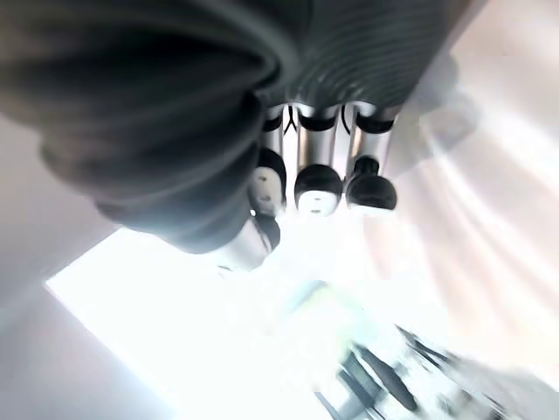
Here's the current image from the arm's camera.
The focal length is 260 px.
### Point x=429, y=107 is how far from the camera in centimeters? Leave out the unit.
15.3

### Compared with point x=177, y=81, is point x=470, y=259 closer to the camera?
No.

### Find the depth of point x=301, y=58. Answer in centimeters. Leave out the unit.
6.7

### Compute the depth of point x=458, y=30 in camera coordinates. Answer in centimeters. Leave out the unit.
11.1

